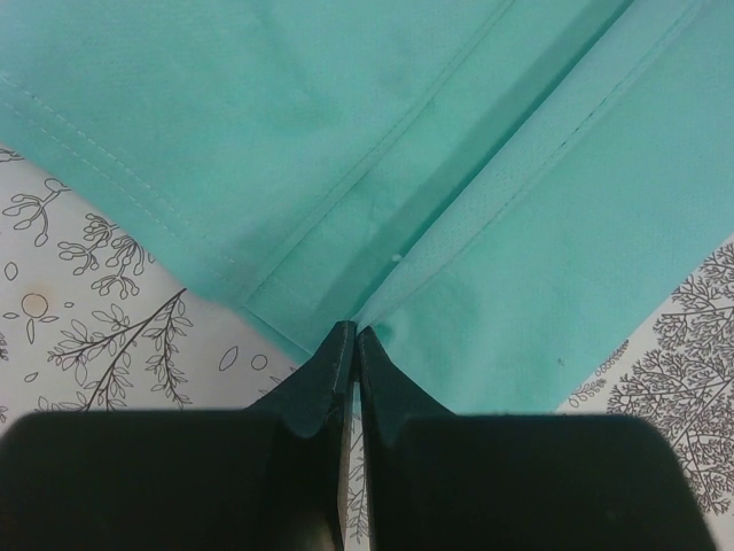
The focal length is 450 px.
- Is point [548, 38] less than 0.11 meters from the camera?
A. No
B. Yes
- A.
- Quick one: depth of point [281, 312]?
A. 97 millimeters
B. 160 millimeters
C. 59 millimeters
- B.
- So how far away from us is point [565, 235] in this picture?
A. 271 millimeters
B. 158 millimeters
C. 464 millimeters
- B.
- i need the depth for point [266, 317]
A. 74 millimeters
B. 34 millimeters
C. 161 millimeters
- C.
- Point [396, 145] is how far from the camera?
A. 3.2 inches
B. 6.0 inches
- B.
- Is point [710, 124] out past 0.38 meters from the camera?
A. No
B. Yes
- A.
